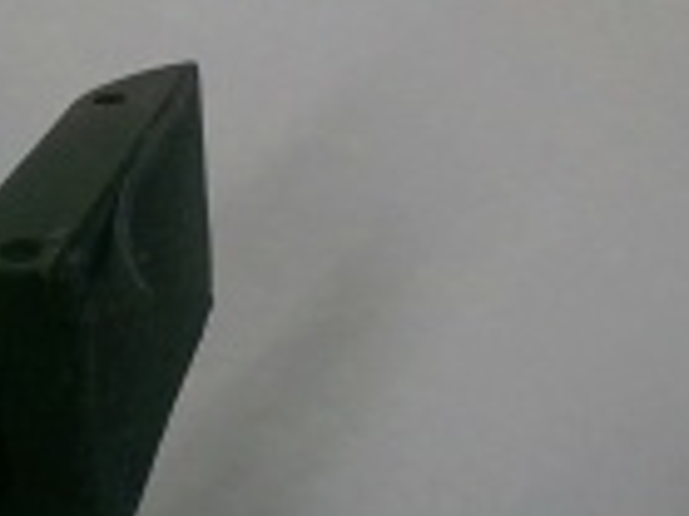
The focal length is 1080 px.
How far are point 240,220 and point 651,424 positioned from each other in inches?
2.81

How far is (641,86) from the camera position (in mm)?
195

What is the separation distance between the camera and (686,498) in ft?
0.546

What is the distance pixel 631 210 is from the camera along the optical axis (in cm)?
18.4

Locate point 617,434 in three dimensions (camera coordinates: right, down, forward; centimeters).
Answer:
(4.2, 2.7, 16.8)

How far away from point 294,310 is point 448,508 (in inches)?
1.42

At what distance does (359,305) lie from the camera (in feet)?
0.546

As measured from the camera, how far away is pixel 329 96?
17.9 cm

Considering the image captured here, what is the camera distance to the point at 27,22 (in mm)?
172

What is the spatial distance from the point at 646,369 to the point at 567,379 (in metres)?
0.014

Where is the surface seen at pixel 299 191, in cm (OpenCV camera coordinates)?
(-0.7, -1.1, 17.1)

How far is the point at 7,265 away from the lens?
0.073 m

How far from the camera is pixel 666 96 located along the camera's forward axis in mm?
195

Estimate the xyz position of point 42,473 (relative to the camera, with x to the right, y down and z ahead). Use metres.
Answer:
(-0.021, 0.014, 0.077)

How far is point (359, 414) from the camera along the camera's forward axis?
0.525ft
